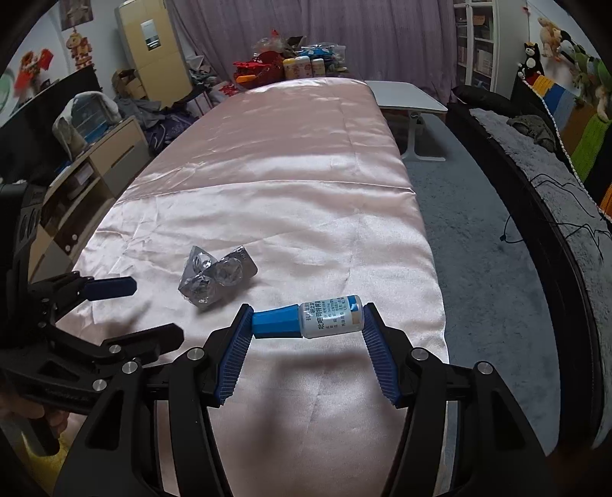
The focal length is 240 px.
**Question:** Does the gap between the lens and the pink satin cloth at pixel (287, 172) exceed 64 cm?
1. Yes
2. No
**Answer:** 2

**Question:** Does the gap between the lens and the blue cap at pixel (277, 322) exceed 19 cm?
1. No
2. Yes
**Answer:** 1

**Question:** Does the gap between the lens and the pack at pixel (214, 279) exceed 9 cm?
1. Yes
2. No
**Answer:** 1

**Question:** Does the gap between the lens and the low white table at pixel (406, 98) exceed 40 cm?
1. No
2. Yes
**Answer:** 2

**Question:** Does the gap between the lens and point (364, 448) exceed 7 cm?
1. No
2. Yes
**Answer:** 2

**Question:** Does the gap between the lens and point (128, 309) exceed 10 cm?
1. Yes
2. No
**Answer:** 1

